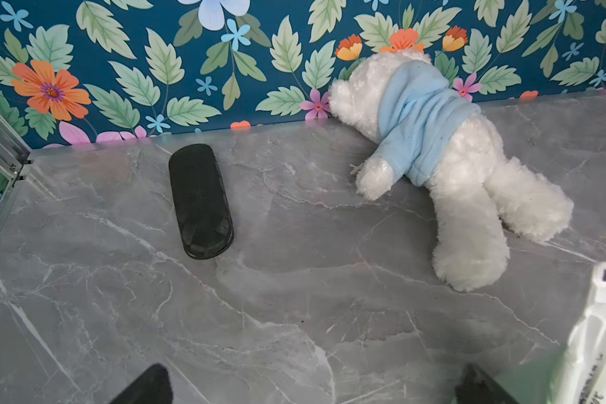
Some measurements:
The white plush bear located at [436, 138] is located 11.9 inches from the end effector's fingertips.
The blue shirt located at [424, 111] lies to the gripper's right.
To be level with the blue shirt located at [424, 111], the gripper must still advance 11.8 inches.
